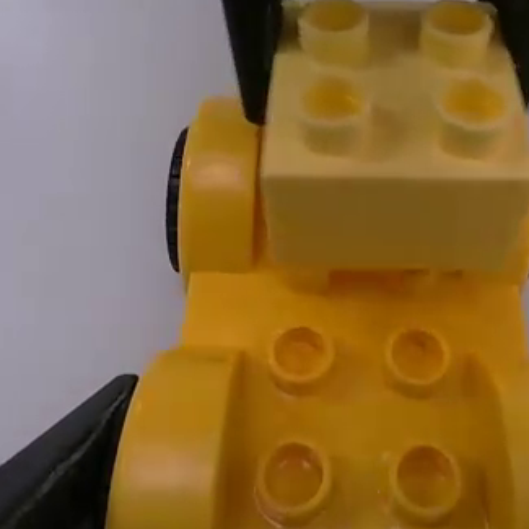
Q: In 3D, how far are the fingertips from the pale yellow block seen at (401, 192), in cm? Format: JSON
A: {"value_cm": 3.8}
